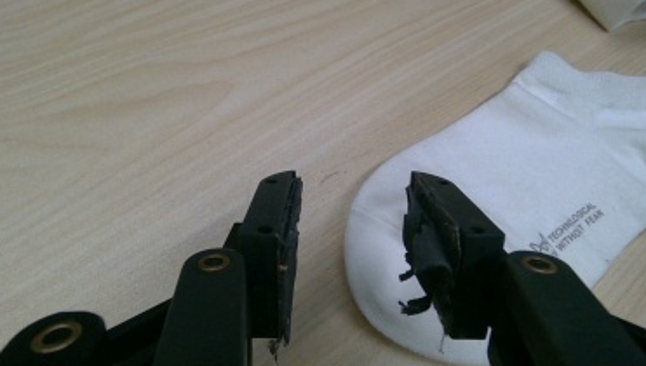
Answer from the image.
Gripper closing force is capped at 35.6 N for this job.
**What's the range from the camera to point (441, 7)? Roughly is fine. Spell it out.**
two hundred nine millimetres

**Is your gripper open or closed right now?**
Open

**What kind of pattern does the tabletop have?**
Light wood grain

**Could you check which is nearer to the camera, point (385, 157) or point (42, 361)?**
point (42, 361)

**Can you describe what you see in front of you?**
A white ankle sock with small dark printing lies flat on a pale wooden surface. My two black gripper fingers reach in from the bottom, with the right one over the toe end of the sock. Part of a pale beige object shows in the top right corner.

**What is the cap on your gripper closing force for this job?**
35.6 N

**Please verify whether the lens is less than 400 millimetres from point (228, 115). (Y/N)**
Y

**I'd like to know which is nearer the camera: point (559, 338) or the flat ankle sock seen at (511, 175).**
point (559, 338)

